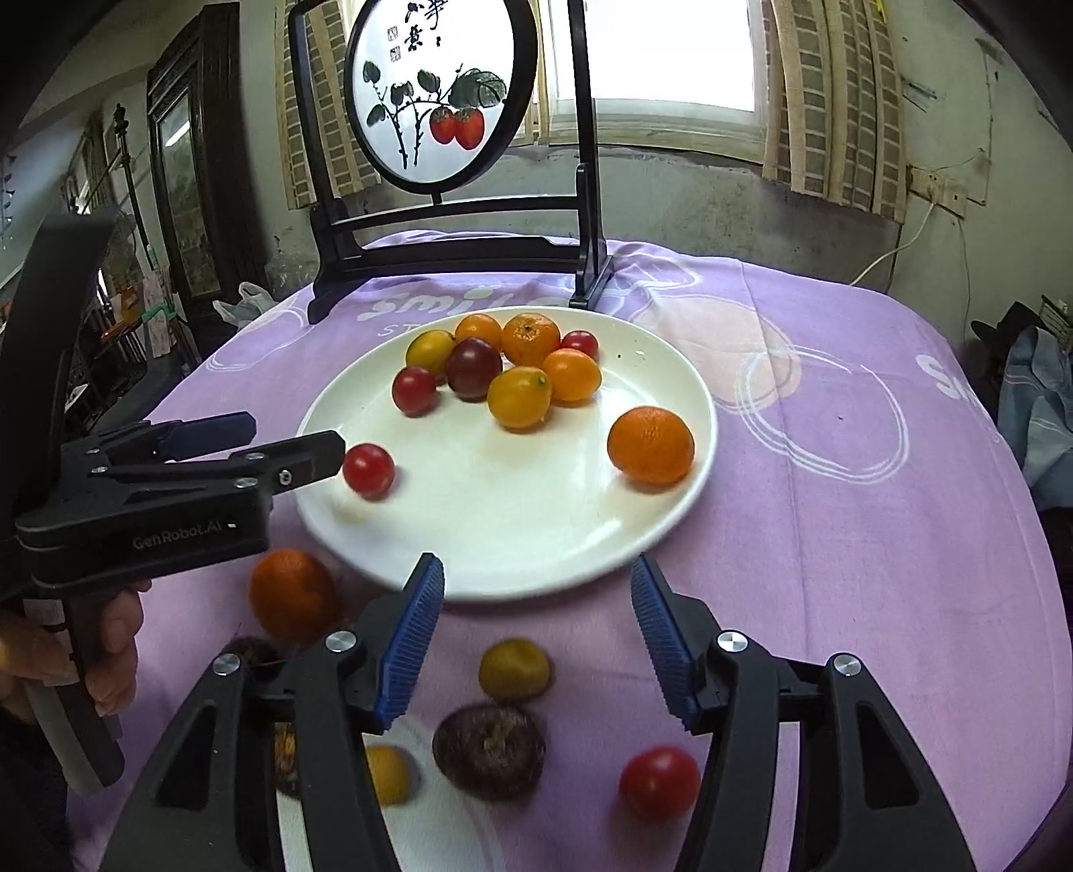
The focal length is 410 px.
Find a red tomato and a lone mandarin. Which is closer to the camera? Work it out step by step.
Red tomato: at (659, 782), depth ≈ 10.2 cm
Lone mandarin: at (651, 445), depth ≈ 18.9 cm
Comparison: 10.2 < 18.9
Closer: red tomato
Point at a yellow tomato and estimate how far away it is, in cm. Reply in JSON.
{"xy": [515, 669], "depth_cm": 14.1}
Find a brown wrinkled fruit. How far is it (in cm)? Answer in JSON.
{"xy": [488, 750], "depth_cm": 11.9}
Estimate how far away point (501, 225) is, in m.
0.98
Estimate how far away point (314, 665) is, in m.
0.07
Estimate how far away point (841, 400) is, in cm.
24.9
